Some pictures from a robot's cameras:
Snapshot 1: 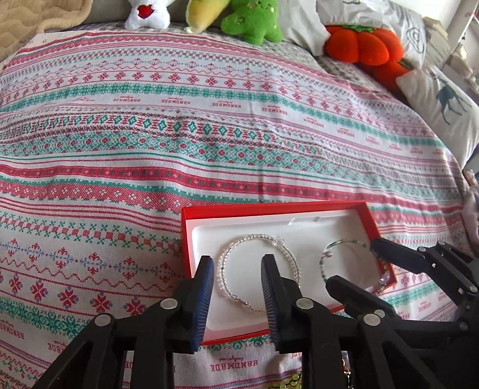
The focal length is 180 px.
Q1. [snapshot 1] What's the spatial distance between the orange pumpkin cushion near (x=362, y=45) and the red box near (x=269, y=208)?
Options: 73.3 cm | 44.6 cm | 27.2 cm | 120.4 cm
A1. 73.3 cm

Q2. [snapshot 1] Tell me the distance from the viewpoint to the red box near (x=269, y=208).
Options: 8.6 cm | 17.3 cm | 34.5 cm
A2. 17.3 cm

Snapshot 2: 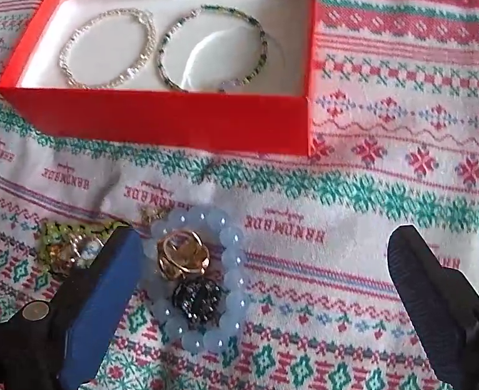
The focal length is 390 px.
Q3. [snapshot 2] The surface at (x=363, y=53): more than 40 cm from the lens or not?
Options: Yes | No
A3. No

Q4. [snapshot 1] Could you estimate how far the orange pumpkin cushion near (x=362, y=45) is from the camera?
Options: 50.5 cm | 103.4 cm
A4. 50.5 cm

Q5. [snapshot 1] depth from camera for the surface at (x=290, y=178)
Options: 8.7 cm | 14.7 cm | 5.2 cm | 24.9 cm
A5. 24.9 cm

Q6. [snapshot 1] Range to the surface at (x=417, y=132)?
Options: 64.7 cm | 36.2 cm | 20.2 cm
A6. 36.2 cm

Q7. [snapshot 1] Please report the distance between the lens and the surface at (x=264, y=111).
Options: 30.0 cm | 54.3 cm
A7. 30.0 cm

